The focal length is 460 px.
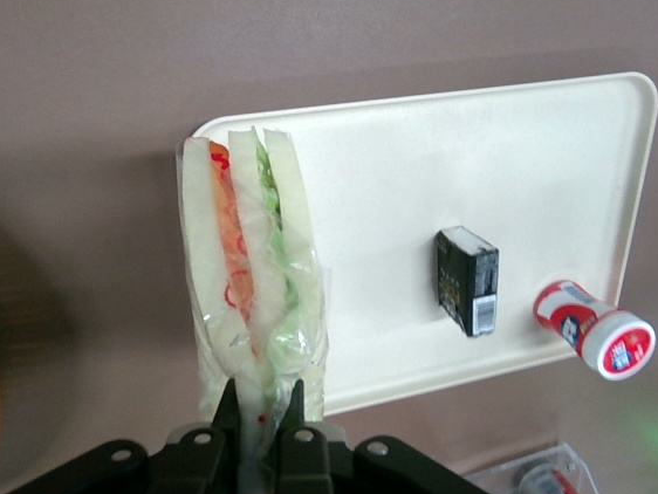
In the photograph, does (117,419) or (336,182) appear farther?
(117,419)

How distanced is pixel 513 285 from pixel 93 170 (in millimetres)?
360

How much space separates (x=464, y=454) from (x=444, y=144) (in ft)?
1.119

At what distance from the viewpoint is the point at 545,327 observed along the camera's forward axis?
0.442m

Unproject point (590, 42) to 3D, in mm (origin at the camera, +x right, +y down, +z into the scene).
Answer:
(202, -158, 354)

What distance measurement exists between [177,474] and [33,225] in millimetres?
272

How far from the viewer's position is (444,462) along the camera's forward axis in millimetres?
490

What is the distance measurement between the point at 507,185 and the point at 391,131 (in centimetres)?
11.6

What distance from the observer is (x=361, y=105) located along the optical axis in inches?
12.71

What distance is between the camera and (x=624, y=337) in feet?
1.227

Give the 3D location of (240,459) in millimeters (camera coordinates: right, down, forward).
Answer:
(-25, 61, 129)

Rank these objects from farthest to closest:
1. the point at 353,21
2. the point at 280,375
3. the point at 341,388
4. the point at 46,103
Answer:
1. the point at 341,388
2. the point at 353,21
3. the point at 46,103
4. the point at 280,375

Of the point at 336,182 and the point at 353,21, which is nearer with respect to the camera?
the point at 353,21

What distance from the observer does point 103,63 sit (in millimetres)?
278

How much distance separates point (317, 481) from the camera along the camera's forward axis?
0.299ft

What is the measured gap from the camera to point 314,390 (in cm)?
14.6

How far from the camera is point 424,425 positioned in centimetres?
46.1
